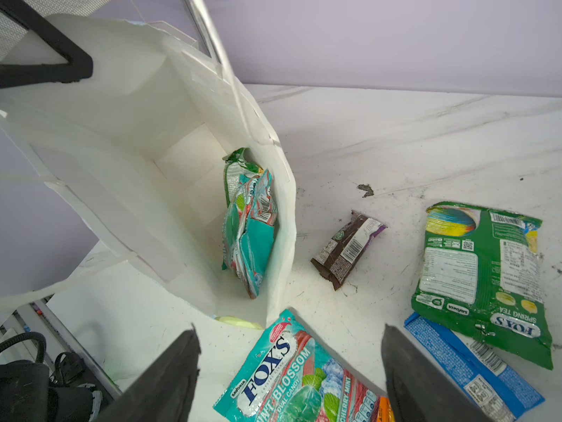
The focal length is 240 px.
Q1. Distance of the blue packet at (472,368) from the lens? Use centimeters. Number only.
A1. 25.2

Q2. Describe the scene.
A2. An open white container with packets inside lies on a white, marble-patterned surface. Several more packets and wrappers, in green, teal, blue and brown, are spread around it. Dark gripper fingers reach in from the bottom edge, and a pale purple wall is behind.

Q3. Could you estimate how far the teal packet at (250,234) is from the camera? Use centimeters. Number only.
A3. 25.3

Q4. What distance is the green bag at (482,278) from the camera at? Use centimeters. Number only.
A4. 27.5

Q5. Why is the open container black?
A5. The open container is actually white, not black.

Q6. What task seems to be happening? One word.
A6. Packing

